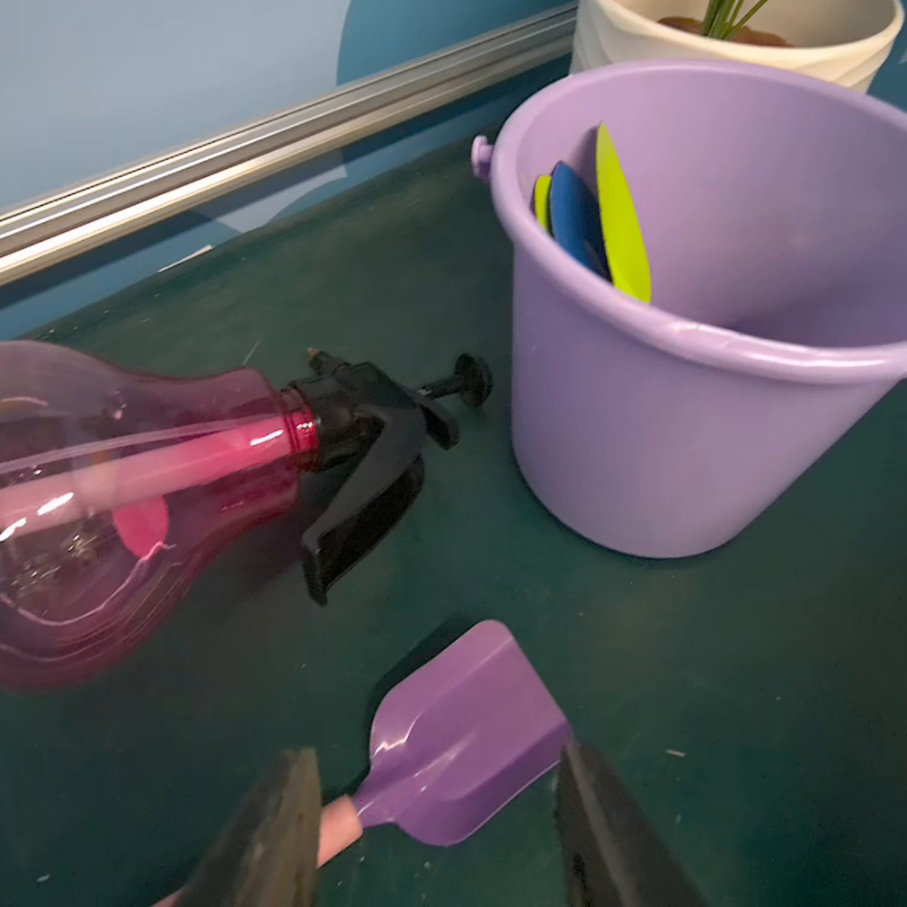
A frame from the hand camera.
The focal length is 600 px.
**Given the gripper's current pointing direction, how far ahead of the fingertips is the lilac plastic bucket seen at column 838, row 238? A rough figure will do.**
255 mm.

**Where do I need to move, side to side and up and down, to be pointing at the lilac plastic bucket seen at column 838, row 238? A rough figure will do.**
Right: 207 mm / up: 23 mm.

